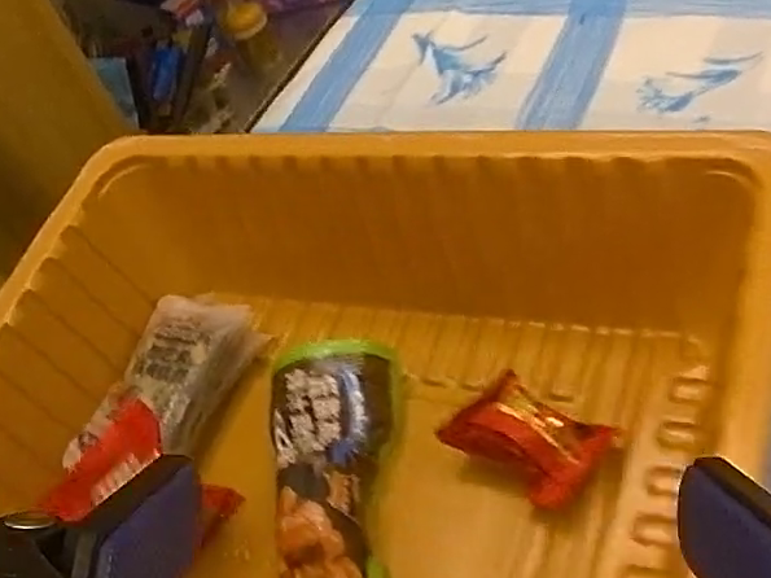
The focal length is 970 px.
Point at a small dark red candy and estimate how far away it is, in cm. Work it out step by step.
Pixel: (504, 423)
Edges: (475, 399), (589, 476)
Size in the image = √((589 - 475)² + (476 - 399)²) = 138 px
Real size ≈ 4.2 cm
Depth = focal length · real size / size in the image = 970 · 4.2 / 138 = 29.5 cm
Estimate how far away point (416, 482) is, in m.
0.303
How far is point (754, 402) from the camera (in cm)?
21.4
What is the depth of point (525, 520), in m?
0.282
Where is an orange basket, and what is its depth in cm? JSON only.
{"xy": [620, 271], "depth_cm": 30.2}
